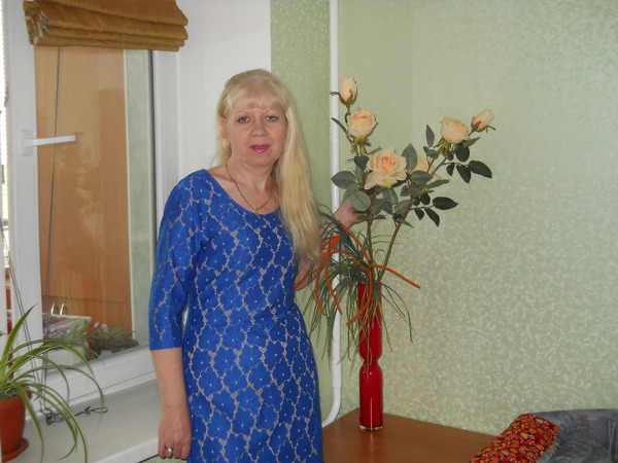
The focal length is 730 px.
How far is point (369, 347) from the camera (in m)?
1.90
